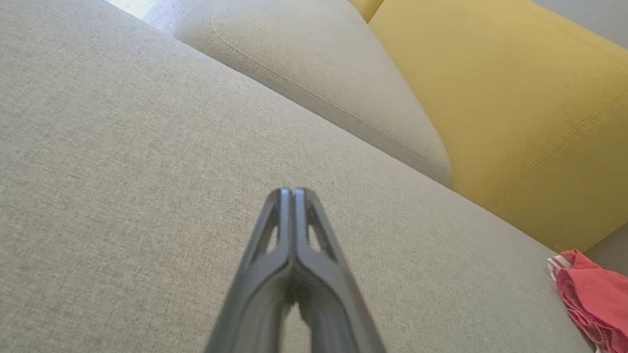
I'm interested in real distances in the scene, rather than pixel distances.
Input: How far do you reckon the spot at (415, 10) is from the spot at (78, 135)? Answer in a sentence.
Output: The real-world distance between the spot at (415, 10) and the spot at (78, 135) is approximately 131.1 cm.
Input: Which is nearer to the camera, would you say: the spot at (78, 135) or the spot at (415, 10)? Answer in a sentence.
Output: In the depth comparison of the spot at (78, 135) and the spot at (415, 10), the closer one is the spot at (78, 135).
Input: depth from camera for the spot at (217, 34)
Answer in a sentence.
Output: The estimated depth of the spot at (217, 34) from the camera is 59.9 cm.
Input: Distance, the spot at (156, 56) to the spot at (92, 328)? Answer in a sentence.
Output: The distance separating the spot at (156, 56) and the spot at (92, 328) is roughly 26.1 cm.
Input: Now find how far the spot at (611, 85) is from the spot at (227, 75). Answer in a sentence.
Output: The straight-line distance between the spot at (227, 75) and the spot at (611, 85) is 63.8 cm.
